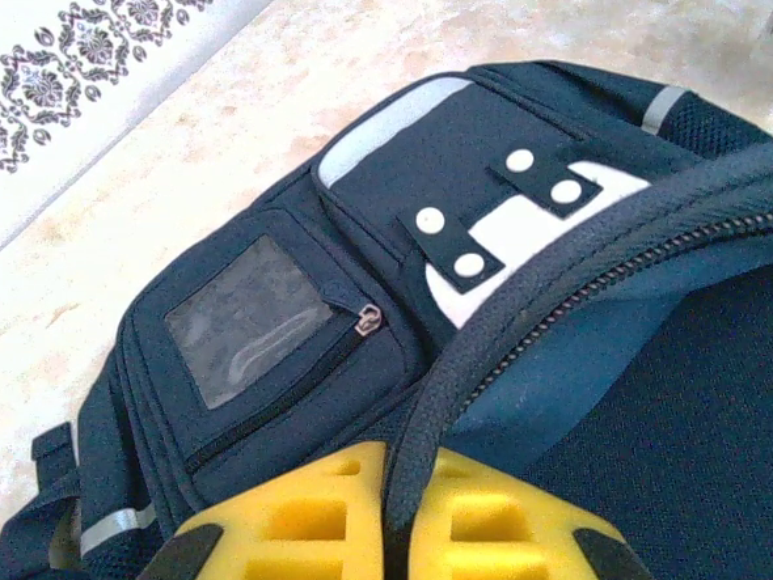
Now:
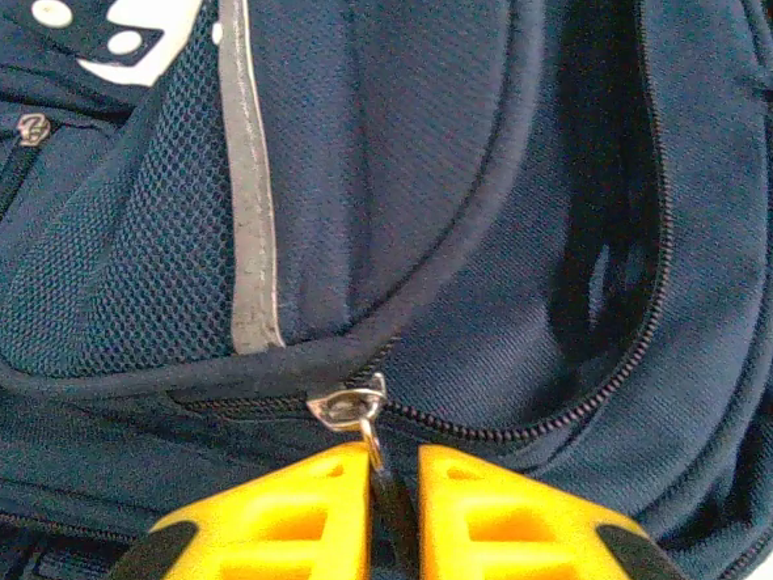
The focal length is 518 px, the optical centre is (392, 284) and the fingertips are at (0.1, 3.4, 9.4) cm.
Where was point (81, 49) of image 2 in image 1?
[435, 258]
